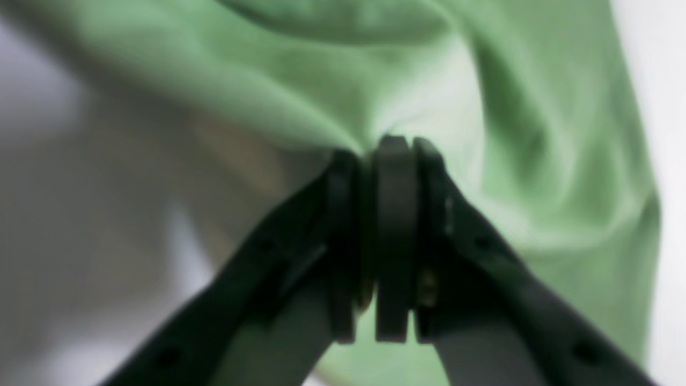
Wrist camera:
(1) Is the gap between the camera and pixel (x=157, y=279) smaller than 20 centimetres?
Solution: Yep.
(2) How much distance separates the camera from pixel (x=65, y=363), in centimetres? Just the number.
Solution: 13.6
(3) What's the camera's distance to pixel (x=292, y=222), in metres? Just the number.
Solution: 0.093
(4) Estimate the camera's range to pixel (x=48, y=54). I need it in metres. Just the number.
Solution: 0.140
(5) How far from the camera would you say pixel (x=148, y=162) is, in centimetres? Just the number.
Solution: 14.5
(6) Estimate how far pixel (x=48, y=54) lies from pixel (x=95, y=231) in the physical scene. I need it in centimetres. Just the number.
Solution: 5.1
